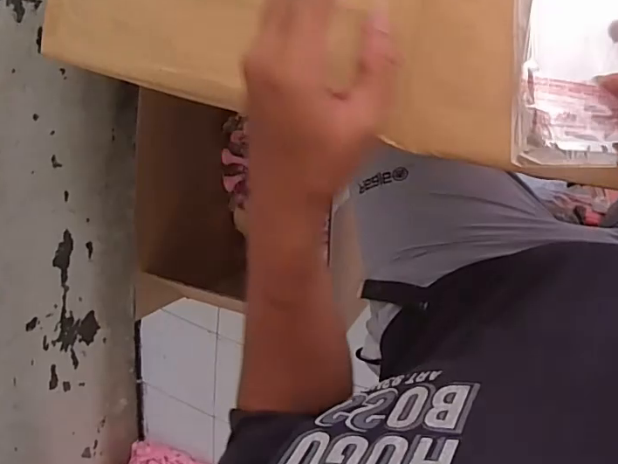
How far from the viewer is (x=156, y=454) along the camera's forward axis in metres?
1.789

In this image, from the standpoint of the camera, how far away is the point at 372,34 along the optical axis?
264 mm

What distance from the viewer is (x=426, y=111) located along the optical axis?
1.157 feet

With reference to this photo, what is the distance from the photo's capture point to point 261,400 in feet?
1.379

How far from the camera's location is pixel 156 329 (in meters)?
1.730

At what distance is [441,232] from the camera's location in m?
0.556

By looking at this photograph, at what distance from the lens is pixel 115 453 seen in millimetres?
1730

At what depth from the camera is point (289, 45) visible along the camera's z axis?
0.242m

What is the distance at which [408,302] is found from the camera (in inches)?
21.28
